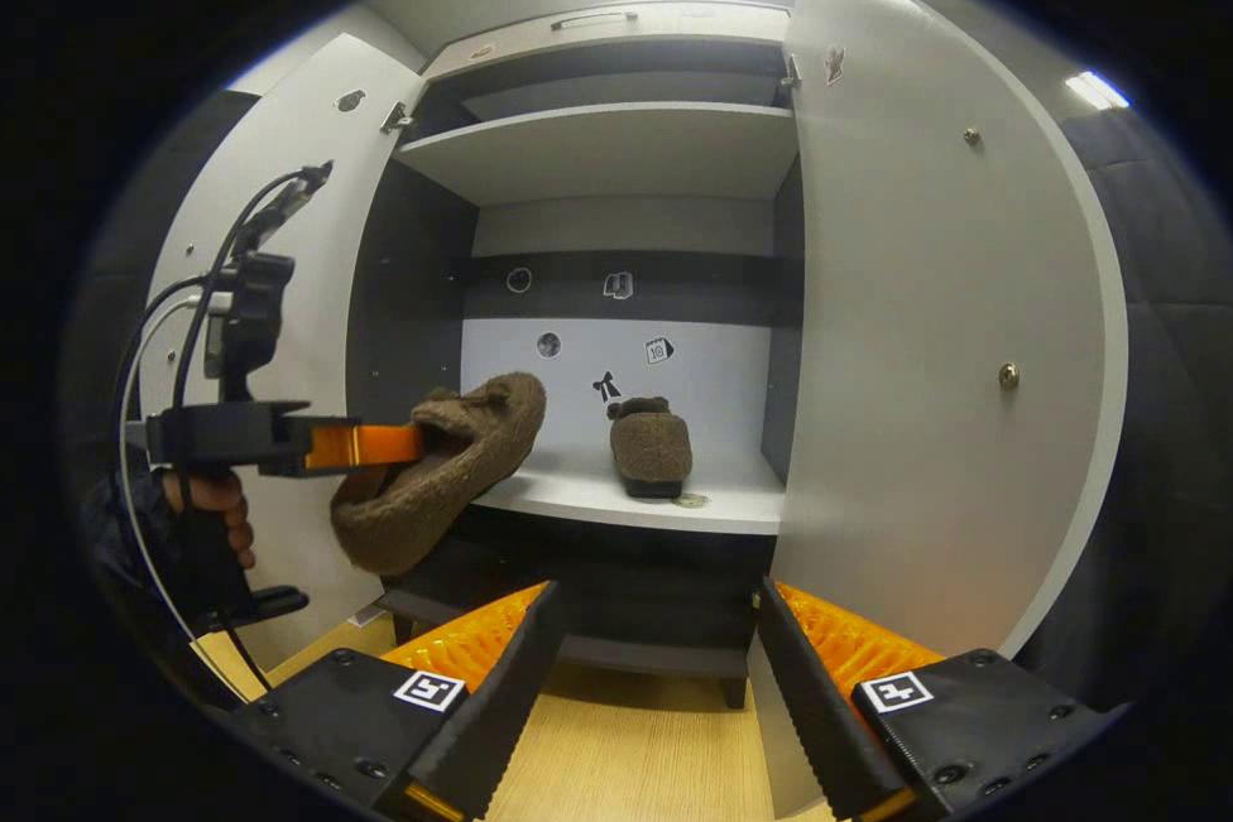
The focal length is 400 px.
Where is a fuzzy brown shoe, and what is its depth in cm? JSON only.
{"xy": [647, 428], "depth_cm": 36.7}
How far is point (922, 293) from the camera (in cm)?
13.1
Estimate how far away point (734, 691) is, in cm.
36.9
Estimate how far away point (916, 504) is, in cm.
13.2
